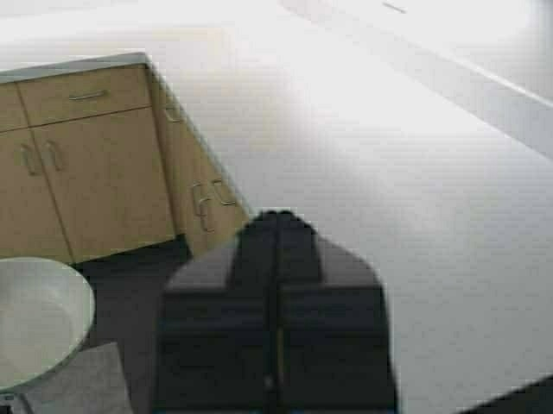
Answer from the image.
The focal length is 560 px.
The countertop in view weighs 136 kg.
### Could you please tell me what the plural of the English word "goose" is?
The plural of "goose" is "geese".

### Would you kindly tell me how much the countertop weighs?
The countertop weighs 136 kg.

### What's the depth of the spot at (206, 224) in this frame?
4.8 feet or so.

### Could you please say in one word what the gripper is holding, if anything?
Nothing

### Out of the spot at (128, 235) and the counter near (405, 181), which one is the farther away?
The spot at (128, 235) is the more distant one.

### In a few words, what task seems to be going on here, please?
No clear task visible

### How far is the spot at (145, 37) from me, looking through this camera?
About 5.8 feet from the camera.

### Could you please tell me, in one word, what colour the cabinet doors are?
Brown

